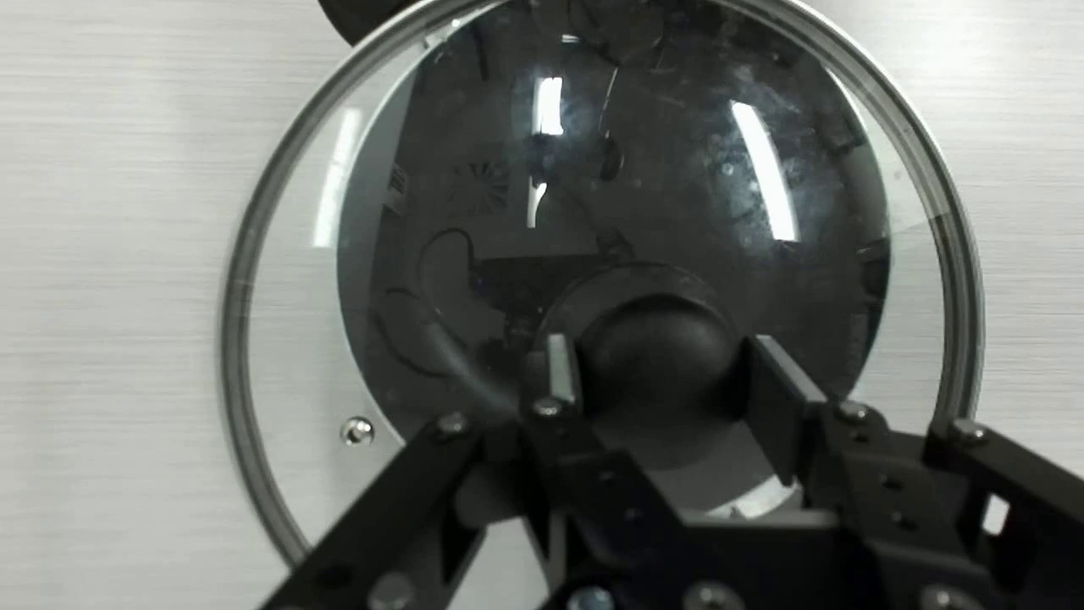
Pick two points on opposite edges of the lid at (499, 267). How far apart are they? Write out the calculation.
Physical size: about 24.9 cm
Opposite edges: (224, 296), (964, 220)
Size in the image = sqrt((964 - 224)^2 + (296 - 220)^2) = 744 px
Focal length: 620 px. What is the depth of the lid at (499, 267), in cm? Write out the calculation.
Distance = focal length * physical size / size in the image = 620 * 24.9 / 744 = 20.8 cm
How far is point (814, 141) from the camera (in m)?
0.21
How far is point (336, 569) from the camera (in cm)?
8.5
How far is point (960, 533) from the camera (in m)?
0.12
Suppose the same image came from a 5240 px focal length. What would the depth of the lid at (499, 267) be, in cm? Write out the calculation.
Distance = focal length * physical size / size in the image = 5240 * 24.9 / 744 = 175.4 cm
